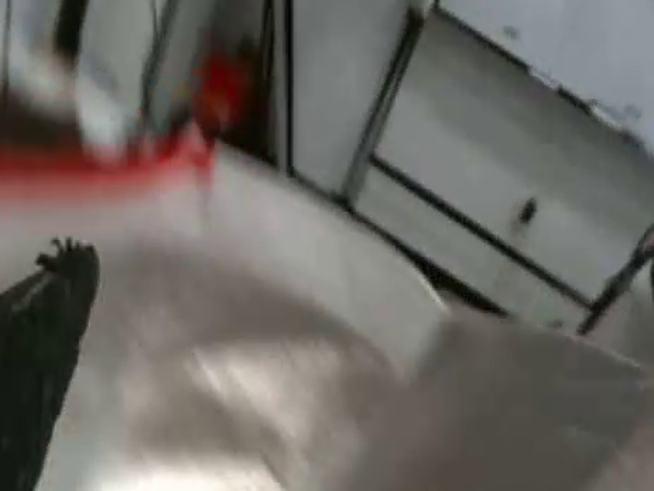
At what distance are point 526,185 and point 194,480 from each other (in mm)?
2830

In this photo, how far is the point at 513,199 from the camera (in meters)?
2.992

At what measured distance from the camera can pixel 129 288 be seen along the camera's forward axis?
250 millimetres

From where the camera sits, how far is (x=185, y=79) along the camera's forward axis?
2.356 m

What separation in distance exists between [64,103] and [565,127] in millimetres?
2248

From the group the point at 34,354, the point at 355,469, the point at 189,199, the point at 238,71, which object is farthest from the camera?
the point at 238,71

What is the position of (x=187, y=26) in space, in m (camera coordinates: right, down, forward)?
(-0.423, -0.499, 2.087)

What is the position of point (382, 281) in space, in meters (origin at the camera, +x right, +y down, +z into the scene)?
(0.022, 0.010, 0.268)

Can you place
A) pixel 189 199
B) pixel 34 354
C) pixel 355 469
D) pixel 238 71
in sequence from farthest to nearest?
pixel 238 71, pixel 355 469, pixel 189 199, pixel 34 354

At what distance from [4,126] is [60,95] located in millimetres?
151

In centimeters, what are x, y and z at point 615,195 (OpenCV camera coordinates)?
(123.2, -16.1, 292.1)

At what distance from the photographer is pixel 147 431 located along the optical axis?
289mm

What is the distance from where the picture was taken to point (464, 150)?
2.956m

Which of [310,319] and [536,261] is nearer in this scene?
[310,319]

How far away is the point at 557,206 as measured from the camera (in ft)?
9.751

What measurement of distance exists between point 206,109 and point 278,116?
38.2cm

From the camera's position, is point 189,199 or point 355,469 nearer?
point 189,199

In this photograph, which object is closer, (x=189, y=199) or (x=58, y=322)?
(x=58, y=322)

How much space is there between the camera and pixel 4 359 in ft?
0.301

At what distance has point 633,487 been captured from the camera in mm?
267

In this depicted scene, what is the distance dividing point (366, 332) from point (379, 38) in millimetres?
2762

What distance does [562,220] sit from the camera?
298.7cm
